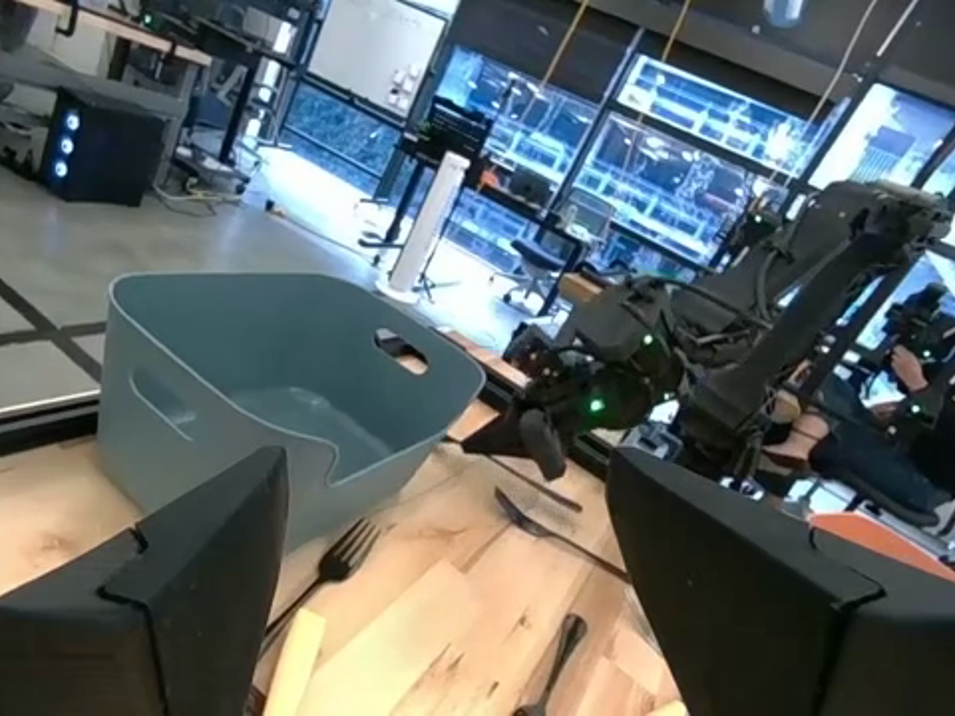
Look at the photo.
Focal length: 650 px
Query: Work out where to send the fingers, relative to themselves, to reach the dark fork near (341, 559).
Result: Left: 44 millimeters, down: 214 millimeters, forward: 262 millimeters.
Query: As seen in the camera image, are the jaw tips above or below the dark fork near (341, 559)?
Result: Above.
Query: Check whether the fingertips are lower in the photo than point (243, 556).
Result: No.
